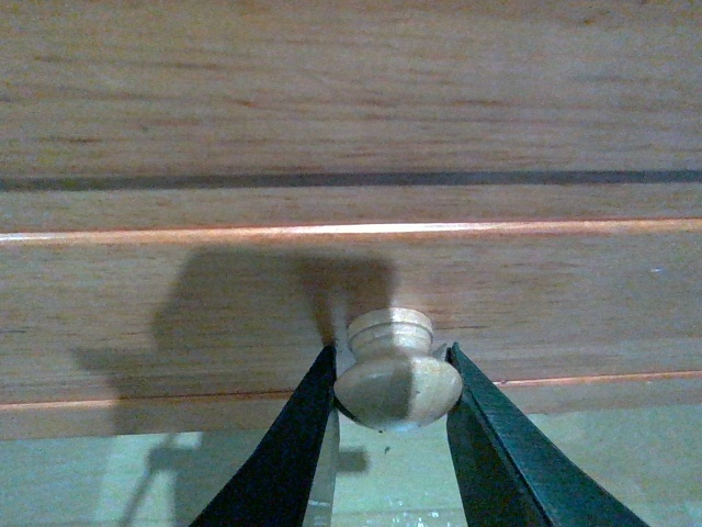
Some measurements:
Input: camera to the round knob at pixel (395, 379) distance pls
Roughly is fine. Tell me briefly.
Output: The round knob at pixel (395, 379) sits about 75 mm away.
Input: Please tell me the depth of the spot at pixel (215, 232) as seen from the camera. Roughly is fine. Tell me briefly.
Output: The spot at pixel (215, 232) sits about 64 mm away.
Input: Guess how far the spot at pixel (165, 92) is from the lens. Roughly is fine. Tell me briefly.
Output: About 49 mm.
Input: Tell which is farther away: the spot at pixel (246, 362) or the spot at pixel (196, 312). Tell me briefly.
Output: The spot at pixel (246, 362) is the farther one.
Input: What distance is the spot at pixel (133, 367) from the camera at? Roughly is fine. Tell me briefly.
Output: Its depth is about 97 mm.
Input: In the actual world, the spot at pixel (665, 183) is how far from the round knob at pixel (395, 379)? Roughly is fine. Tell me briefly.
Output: Approximately 51 mm.
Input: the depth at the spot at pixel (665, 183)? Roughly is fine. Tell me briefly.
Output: 63 mm or so.
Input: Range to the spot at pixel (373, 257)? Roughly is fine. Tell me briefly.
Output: The spot at pixel (373, 257) sits about 70 mm away.
